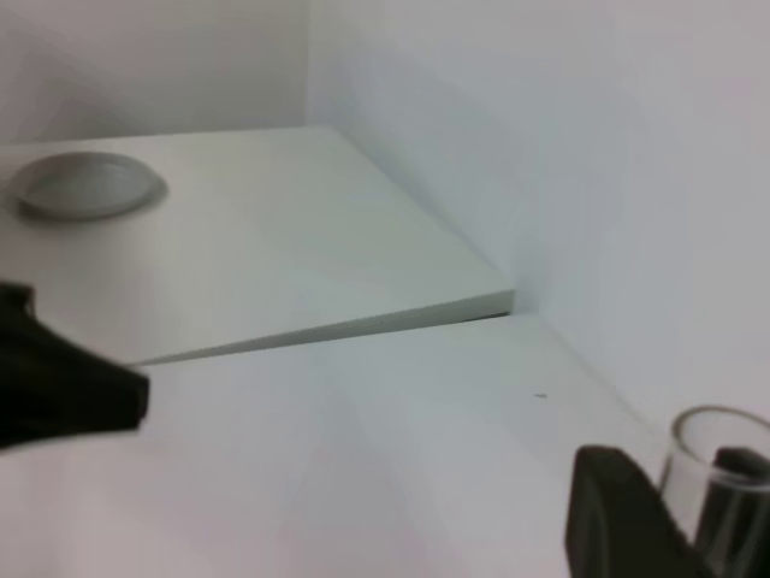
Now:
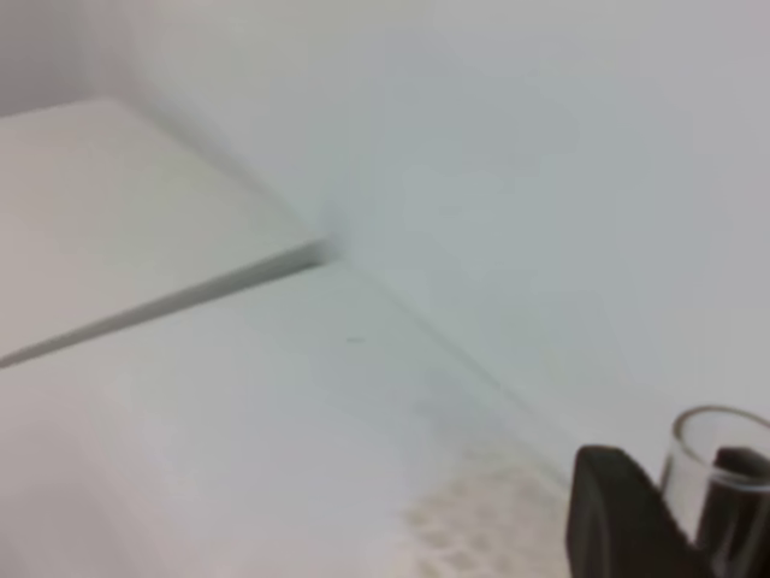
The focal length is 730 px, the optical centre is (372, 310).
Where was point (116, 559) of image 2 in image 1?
[283, 554]
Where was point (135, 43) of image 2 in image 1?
[359, 84]
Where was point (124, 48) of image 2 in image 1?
[348, 87]
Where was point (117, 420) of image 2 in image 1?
[298, 426]
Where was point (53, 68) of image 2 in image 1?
[279, 96]
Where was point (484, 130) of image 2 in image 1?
[708, 215]
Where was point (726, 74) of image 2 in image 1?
out of view
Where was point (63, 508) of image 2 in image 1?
[242, 496]
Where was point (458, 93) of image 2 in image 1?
[686, 174]
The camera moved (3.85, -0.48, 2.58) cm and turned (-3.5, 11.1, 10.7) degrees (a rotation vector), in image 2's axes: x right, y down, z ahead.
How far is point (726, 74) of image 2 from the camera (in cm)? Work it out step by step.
Same point in image 1: out of view, so can't triangulate
Estimated depth ≈ 39.9 cm
